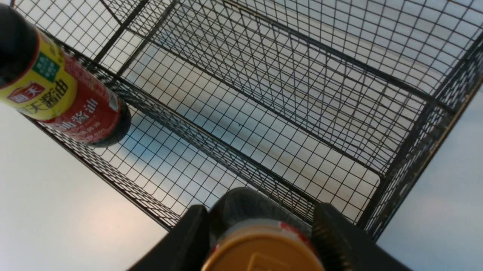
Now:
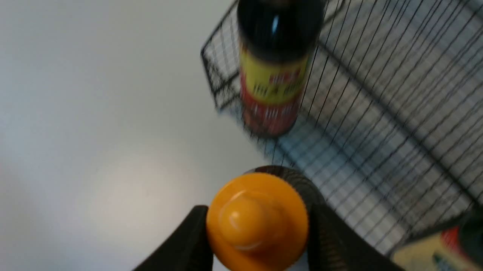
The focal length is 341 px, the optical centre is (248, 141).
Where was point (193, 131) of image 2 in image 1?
[58, 157]
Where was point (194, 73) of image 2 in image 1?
hidden
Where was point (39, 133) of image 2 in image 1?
out of view
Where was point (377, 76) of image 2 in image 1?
[225, 47]
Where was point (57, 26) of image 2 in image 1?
out of view
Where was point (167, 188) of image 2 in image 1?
[40, 221]
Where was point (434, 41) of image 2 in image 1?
out of view
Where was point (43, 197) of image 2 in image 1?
out of view
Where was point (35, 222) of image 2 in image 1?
out of view
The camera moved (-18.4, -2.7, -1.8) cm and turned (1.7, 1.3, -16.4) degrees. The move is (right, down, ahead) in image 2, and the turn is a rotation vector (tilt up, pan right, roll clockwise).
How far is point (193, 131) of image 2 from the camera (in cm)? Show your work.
Match in image 1: (58, 157)
Lens distortion: small
With the camera's turn undone = (58, 157) rotated by (-1.7, -1.3, 16.4) degrees = (50, 111)
Disparity in x = 50 - 193 = -143 px
Pixels from centre = 50 - 248 = -198 px
Depth = (focal length * move right - pixels from centre * move ahead) / disparity = (341 * (-18.4) - (-198) * (-1.8)) / (-143) = (-6274.4 - 356.4) / (-143) = -6630.8 / (-143) = 46.4 cm
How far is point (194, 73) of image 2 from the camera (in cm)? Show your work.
Match in image 1: hidden, so can't triangulate
Depth by eye ~ 50.4 cm
